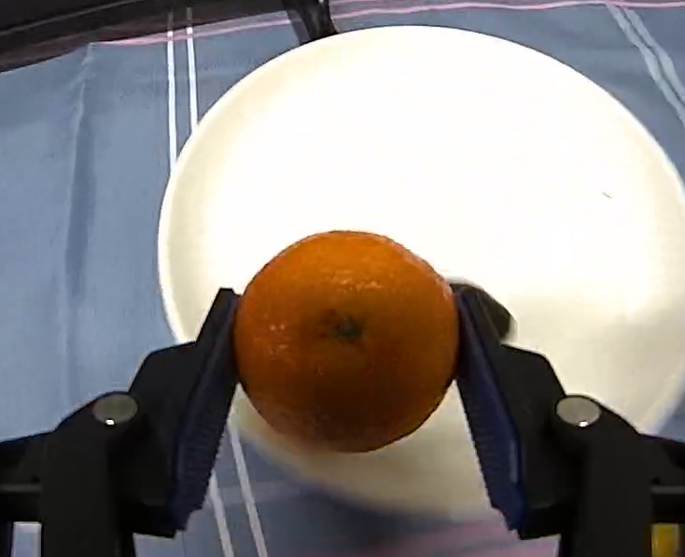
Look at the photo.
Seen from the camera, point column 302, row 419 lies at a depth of 10.6 cm.
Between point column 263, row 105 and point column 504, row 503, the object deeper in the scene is point column 263, row 105.
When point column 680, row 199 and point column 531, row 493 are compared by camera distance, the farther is point column 680, row 199.
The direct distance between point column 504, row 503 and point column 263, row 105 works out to 24.4 cm.
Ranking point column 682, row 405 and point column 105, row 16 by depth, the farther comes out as point column 105, row 16.
